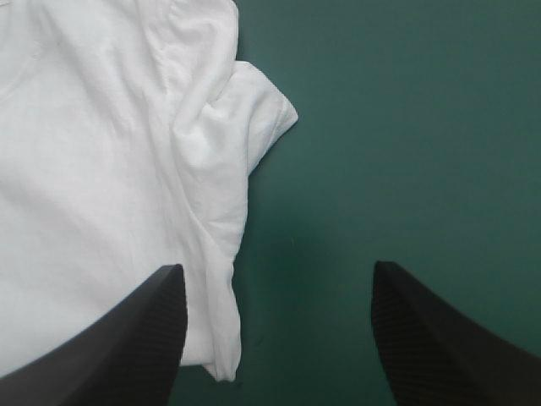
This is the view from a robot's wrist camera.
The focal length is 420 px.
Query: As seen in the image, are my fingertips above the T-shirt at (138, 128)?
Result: no
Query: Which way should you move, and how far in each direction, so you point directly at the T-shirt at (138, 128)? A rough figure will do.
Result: left 10 centimetres, up 0 centimetres
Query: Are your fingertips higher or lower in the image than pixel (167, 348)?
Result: higher
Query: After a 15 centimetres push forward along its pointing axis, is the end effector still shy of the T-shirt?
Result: yes
